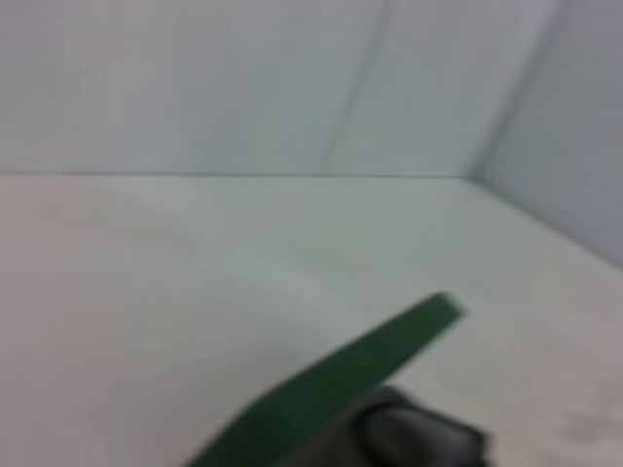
Which one is closer to the lens, the case at (x=340, y=384) or the spot at pixel (x=308, y=200), in this image? Answer: the case at (x=340, y=384)
Distance of the spot at pixel (x=496, y=209) from the lens? Answer: 80.2 centimetres
the spot at pixel (x=129, y=288) or the spot at pixel (x=141, y=38) nearer to camera Answer: the spot at pixel (x=129, y=288)
Give me the range from the camera to the spot at pixel (x=96, y=233). Answer: 36.0 centimetres
